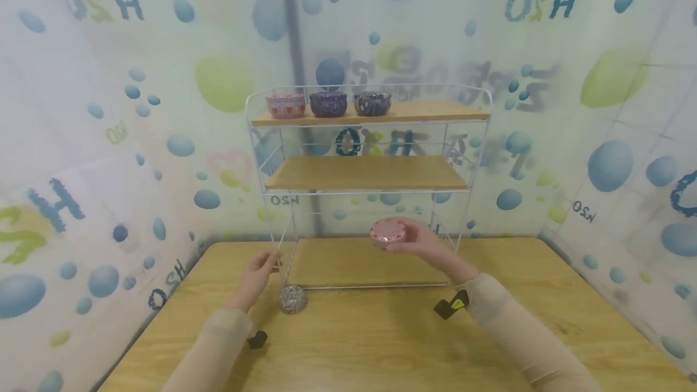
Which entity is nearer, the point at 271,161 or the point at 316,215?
the point at 271,161

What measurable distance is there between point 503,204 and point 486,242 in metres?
0.136

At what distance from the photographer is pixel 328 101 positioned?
412 mm

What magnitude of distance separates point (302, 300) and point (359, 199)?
33.9cm

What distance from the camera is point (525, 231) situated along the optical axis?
76.9 cm

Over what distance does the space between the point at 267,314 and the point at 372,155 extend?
0.480 m

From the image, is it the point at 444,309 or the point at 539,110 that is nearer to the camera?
the point at 444,309

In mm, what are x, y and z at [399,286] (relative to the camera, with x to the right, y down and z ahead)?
(120, 236, 623)

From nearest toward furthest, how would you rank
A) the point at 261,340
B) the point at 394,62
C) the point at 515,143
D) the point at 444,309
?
the point at 444,309 → the point at 261,340 → the point at 394,62 → the point at 515,143

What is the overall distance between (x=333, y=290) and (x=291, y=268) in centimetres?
12.9

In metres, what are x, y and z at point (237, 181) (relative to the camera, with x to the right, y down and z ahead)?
(-0.298, -0.043, 0.719)

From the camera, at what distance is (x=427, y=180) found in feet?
1.707

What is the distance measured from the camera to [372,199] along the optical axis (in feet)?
2.525

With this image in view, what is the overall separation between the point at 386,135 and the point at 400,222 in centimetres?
28.9

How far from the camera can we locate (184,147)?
66.2cm

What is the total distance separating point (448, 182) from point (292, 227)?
1.495ft

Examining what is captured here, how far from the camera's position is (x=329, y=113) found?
0.422m

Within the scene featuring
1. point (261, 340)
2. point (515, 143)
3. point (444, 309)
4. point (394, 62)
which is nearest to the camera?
point (444, 309)

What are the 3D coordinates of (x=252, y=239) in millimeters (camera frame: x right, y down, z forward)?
(-289, 145, 809)

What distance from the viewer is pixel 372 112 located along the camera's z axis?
0.420 m

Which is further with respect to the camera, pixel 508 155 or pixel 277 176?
pixel 508 155

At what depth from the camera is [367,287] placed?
0.626 metres

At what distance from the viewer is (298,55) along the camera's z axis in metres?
0.565
